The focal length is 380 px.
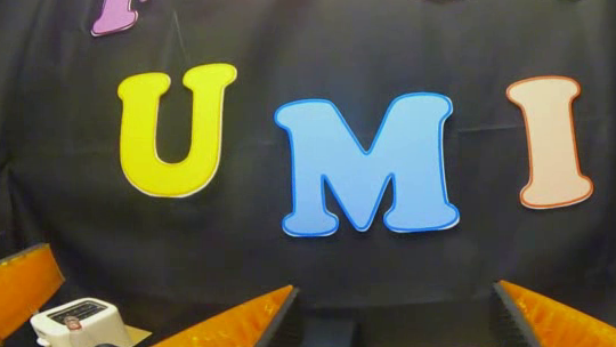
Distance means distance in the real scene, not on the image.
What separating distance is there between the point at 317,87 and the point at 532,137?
17.16 inches

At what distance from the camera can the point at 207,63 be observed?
742mm

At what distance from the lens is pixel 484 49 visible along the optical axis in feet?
2.029

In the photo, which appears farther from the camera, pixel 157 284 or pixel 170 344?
pixel 157 284

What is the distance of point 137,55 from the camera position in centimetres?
78.6

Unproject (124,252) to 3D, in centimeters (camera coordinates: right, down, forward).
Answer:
(-45.2, 22.1, 79.0)

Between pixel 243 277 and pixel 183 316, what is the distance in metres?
0.211

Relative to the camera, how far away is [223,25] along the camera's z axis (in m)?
0.736

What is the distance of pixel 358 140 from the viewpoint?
67.6 centimetres

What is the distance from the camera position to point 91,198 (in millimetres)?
796

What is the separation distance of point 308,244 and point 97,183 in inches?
21.32

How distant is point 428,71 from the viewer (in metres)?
0.645

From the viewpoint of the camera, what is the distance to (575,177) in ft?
1.901

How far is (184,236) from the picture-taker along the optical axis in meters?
0.761

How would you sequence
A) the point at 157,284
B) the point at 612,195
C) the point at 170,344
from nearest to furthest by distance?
the point at 170,344
the point at 612,195
the point at 157,284

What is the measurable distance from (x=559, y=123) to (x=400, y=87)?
33.3 cm

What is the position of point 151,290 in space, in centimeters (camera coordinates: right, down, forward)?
(-38.7, 31.6, 78.0)

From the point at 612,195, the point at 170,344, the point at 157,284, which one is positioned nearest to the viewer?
the point at 170,344

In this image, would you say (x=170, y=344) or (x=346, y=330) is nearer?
(x=170, y=344)

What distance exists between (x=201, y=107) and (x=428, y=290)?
62.2cm

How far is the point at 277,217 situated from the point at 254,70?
1.105 feet

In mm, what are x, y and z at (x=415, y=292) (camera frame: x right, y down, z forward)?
(200, 272, 666)
